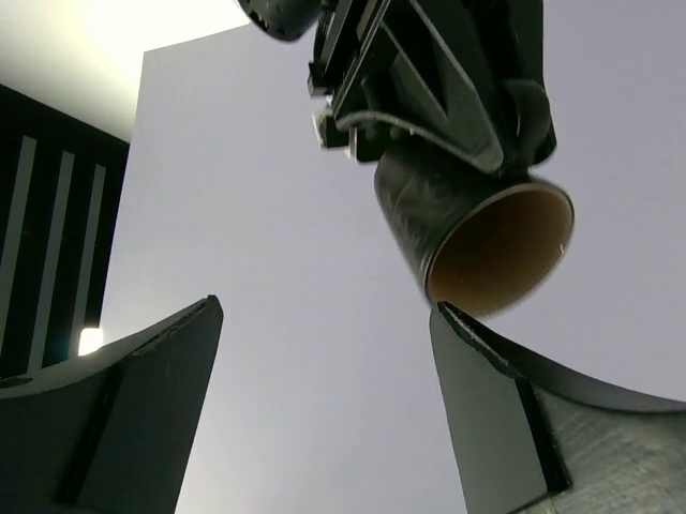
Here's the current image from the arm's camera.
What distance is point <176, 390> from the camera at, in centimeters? 11.2 centimeters
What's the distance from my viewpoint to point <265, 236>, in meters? 0.850 meters
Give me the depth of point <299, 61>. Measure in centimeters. 88.4 centimeters
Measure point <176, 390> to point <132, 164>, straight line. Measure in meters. 1.135 meters
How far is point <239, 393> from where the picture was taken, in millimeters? 818 millimeters
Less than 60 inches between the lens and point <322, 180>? yes
